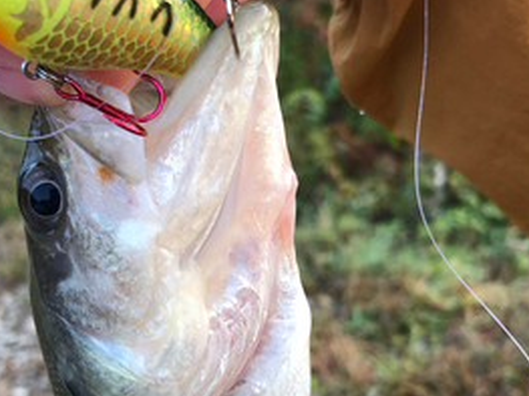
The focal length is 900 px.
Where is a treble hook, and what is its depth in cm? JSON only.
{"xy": [93, 101], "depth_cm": 18.5}
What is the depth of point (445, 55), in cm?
26.1
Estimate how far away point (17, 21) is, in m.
0.153
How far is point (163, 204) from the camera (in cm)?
20.7
